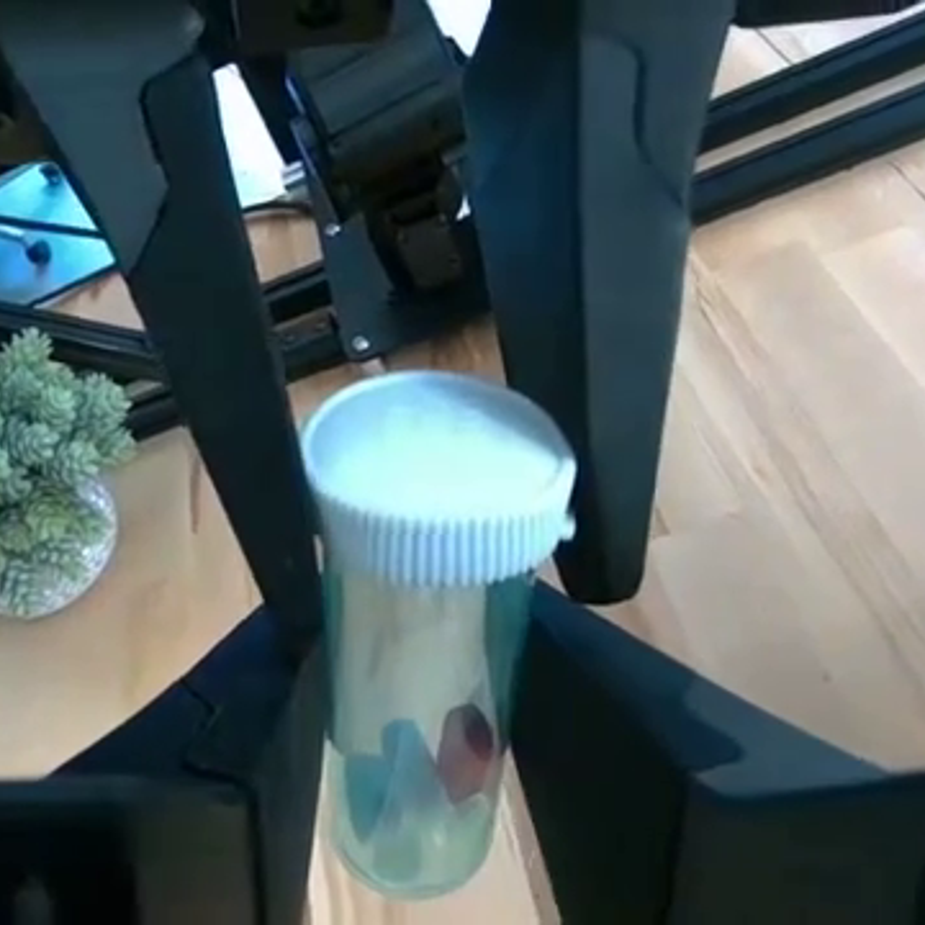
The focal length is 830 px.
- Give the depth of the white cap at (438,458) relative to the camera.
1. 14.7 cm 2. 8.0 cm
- 2
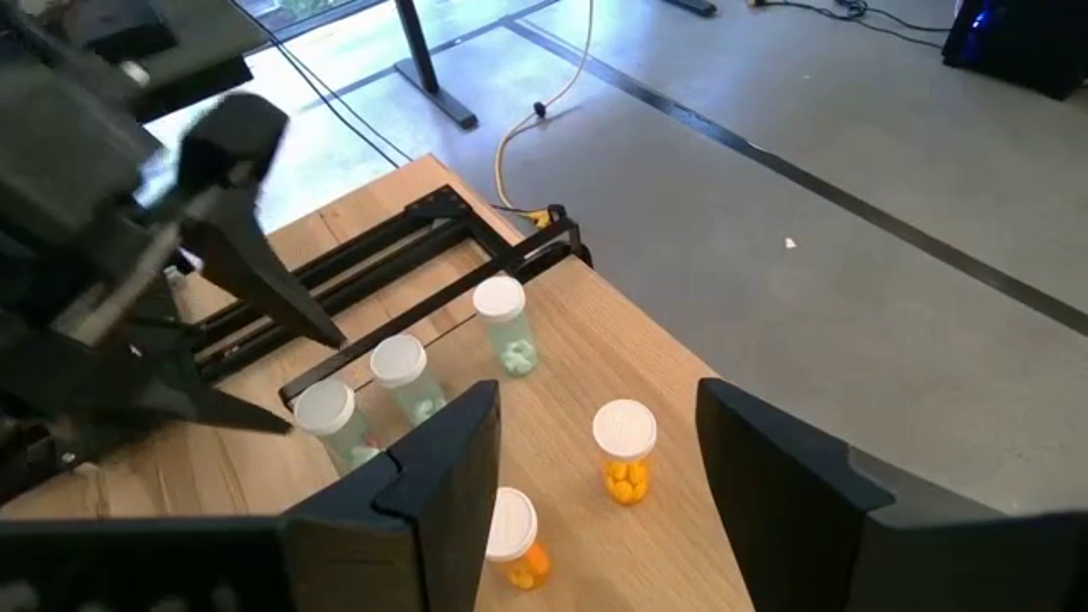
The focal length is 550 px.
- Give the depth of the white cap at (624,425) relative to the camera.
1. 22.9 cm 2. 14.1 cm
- 1
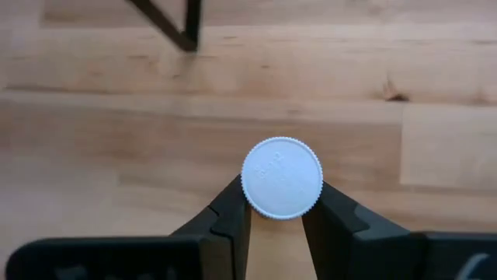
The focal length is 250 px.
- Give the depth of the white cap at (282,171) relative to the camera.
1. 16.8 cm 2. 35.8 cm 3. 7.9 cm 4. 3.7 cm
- 3
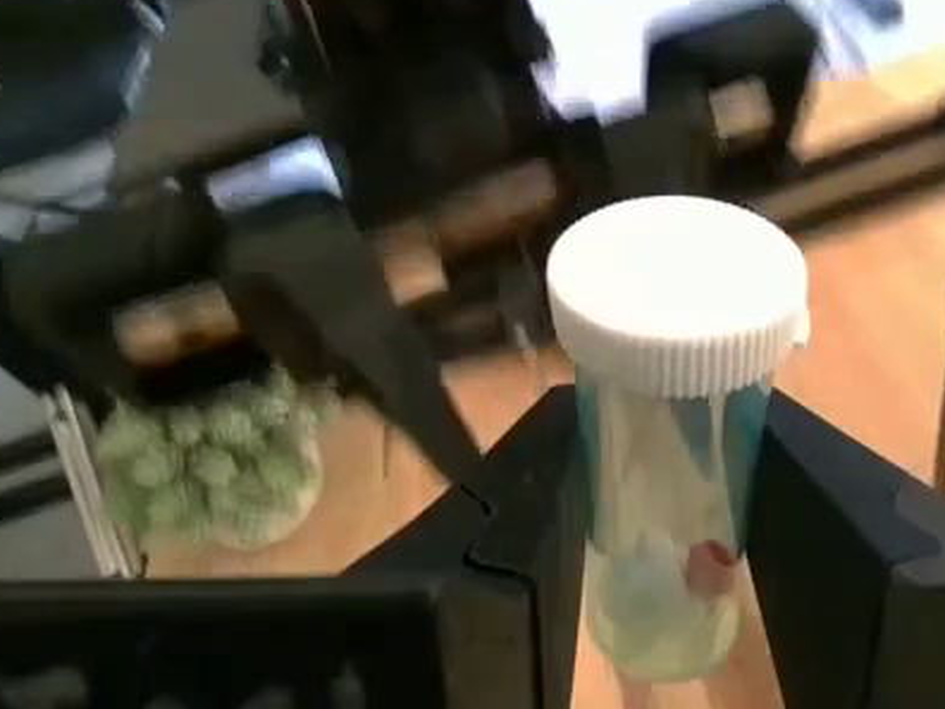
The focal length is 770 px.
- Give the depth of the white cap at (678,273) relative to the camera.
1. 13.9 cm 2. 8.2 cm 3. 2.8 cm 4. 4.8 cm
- 2
